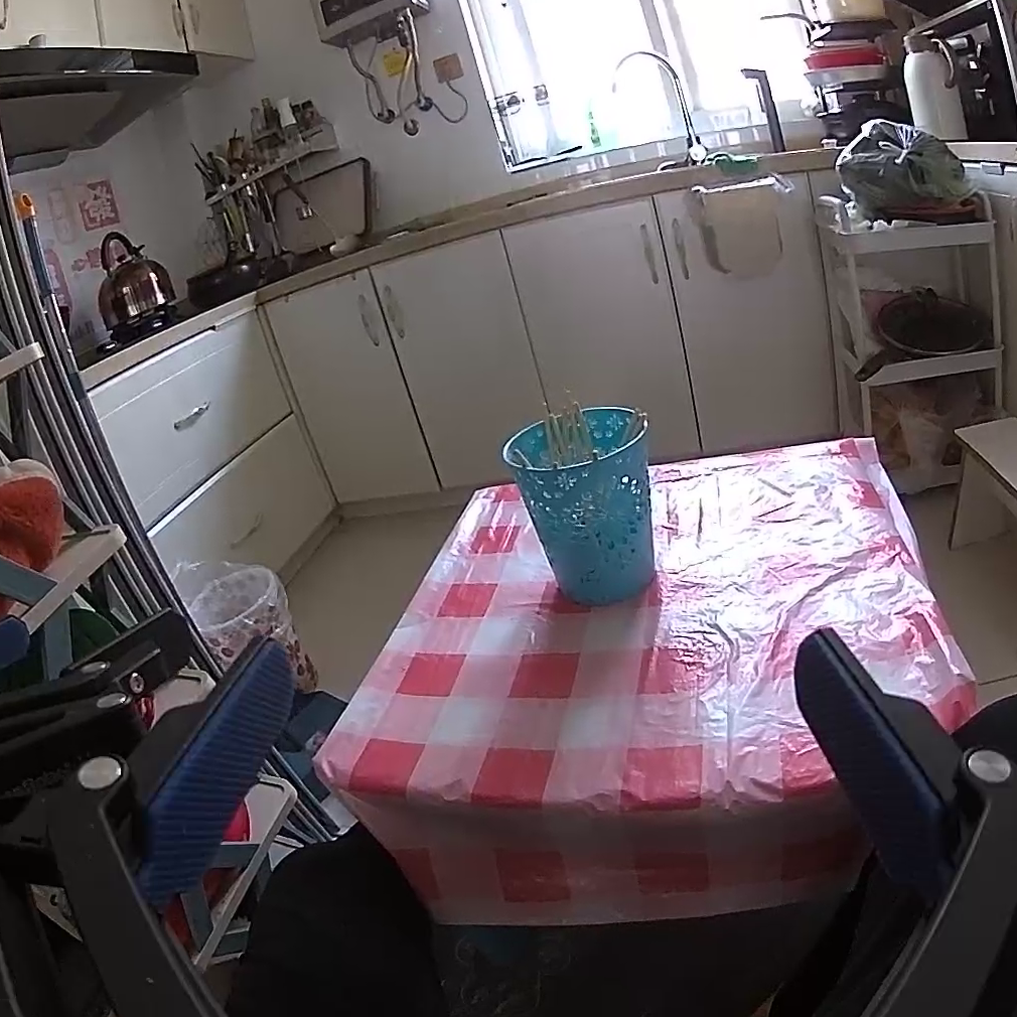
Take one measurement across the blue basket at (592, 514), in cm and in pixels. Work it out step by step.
True size: about 11.2 cm
Edge pixels: (535, 531), (649, 481)
Apparent size = sqrt((649 - 535)^2 + (531 - 481)^2) = 124 px
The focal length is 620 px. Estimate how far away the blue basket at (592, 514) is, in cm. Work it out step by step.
Depth = focal length * true size / apparent size = 620 * 11.2 / 124 = 56.0 cm
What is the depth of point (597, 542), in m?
0.553
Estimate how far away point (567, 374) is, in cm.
156.6
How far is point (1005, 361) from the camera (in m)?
1.082
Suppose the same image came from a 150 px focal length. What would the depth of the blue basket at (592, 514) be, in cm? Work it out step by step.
Depth = focal length * true size / apparent size = 150 * 11.2 / 124 = 13.5 cm
